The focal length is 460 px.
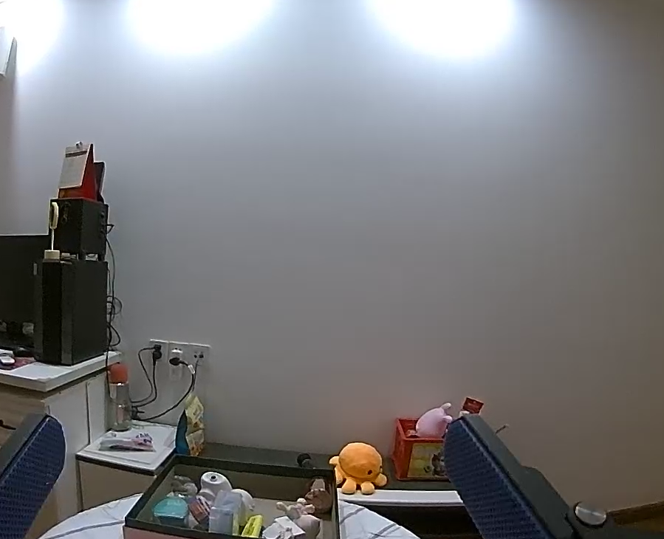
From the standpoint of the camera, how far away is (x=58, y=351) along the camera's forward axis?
132.6cm

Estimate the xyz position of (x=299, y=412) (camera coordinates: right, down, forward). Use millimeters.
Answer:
(-113, 539, 1663)

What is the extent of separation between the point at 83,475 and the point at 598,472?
2127 millimetres

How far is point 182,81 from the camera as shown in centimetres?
169.6

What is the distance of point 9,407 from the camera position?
110.6 cm

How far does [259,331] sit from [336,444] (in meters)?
0.528

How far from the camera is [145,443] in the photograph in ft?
4.504

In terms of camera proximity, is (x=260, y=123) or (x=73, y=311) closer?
(x=73, y=311)

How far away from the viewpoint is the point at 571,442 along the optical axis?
1.672 m

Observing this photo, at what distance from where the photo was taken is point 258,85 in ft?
5.567

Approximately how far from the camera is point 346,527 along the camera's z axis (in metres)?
0.618

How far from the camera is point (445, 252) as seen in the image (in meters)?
1.687

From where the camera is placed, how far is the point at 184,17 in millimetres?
1708

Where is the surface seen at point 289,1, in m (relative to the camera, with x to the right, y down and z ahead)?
(-0.134, -1.149, 1.712)

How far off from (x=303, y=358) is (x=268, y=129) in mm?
880

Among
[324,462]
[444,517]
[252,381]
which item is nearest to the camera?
[444,517]

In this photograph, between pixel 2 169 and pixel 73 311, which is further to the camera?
pixel 2 169

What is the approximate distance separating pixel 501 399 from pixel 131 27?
87.83 inches

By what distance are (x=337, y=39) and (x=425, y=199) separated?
74.4 centimetres

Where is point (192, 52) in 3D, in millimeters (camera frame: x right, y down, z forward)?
(-552, -927, 1701)

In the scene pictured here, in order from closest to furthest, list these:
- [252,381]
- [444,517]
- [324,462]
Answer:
[444,517]
[324,462]
[252,381]

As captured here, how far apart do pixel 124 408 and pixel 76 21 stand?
5.957 ft
